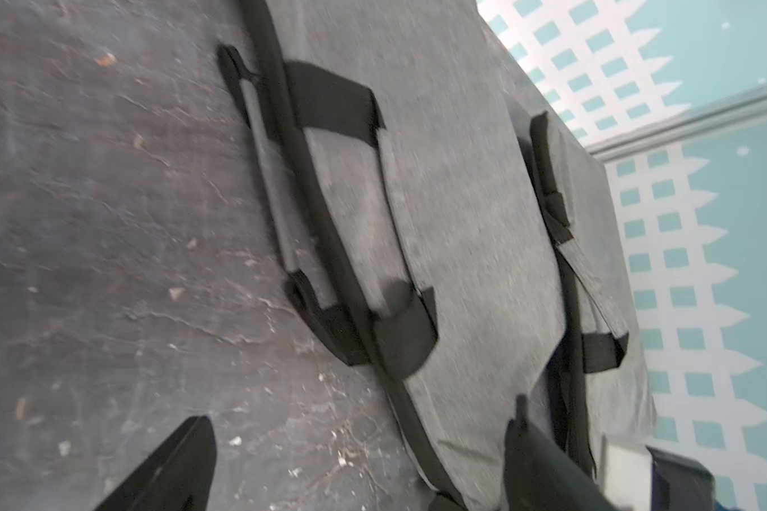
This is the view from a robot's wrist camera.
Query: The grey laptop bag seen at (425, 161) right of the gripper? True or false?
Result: true
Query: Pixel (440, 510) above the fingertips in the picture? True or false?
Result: False.
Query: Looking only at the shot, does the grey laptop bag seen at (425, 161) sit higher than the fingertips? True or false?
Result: True.
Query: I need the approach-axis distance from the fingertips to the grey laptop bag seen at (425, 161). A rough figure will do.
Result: Approximately 21 centimeters.
